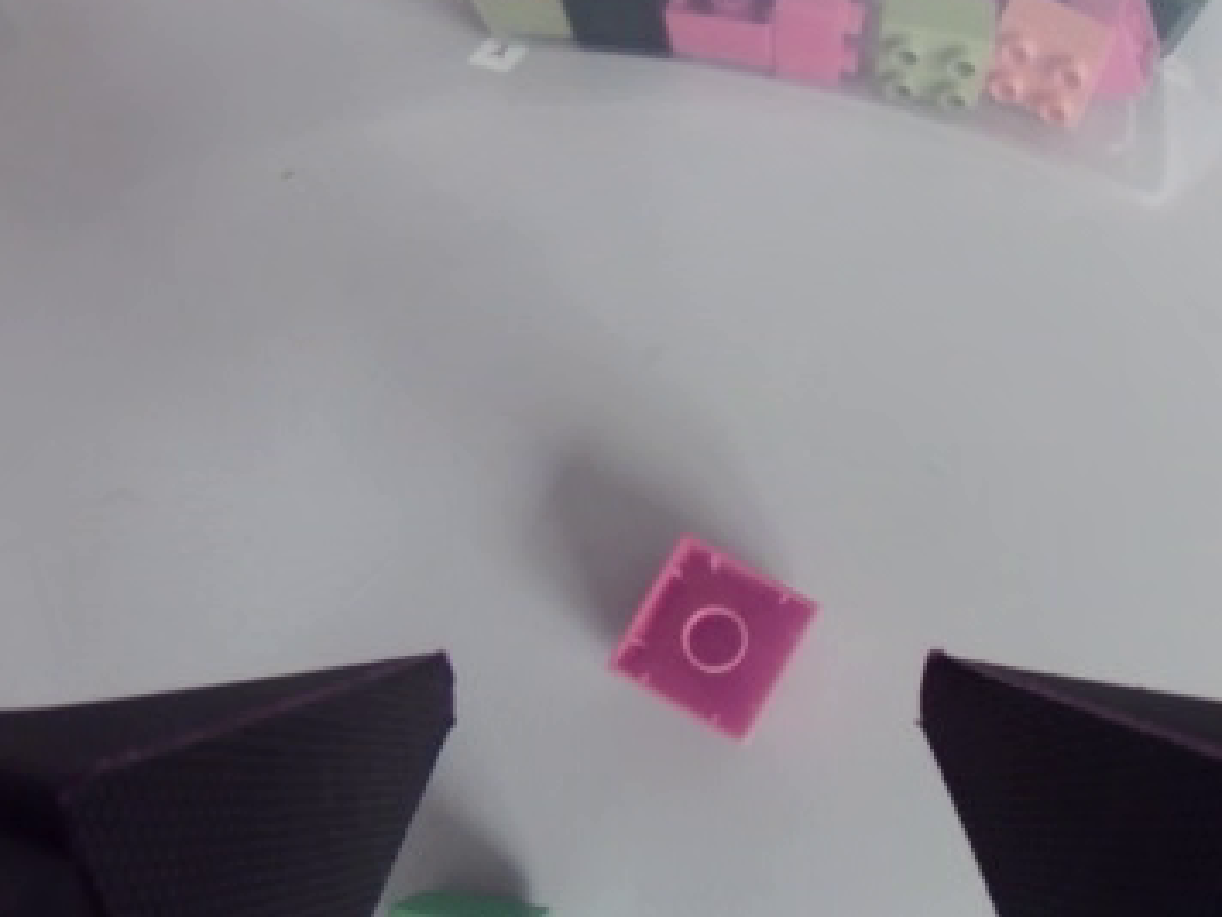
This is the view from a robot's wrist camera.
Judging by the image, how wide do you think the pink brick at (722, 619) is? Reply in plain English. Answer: The width of the pink brick at (722, 619) is 30 mm.
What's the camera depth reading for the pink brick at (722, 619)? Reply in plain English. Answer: From where the picture was taken, the pink brick at (722, 619) is about 155 mm away.
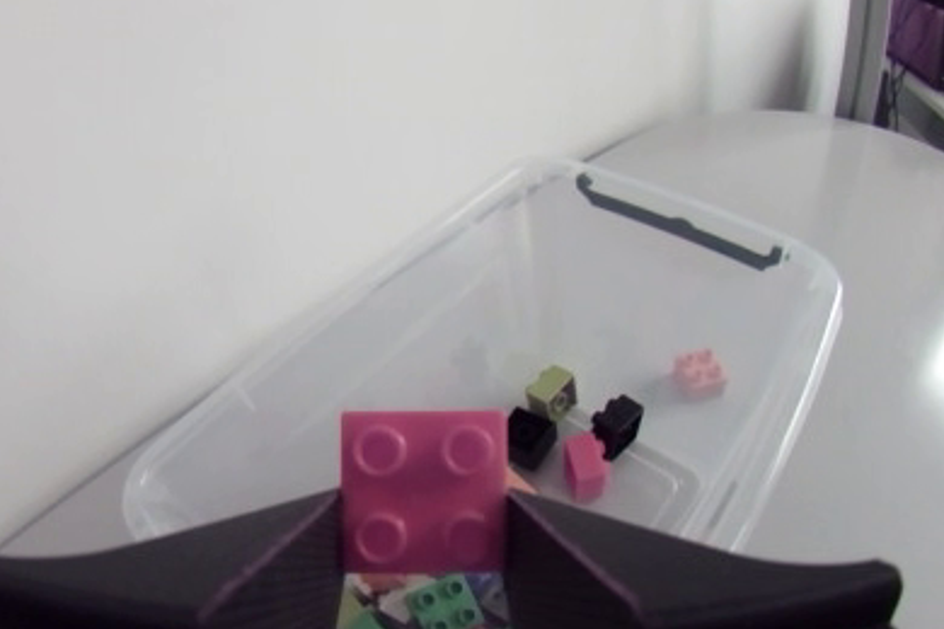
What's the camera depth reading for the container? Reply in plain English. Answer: From where the picture was taken, the container is about 319 mm away.
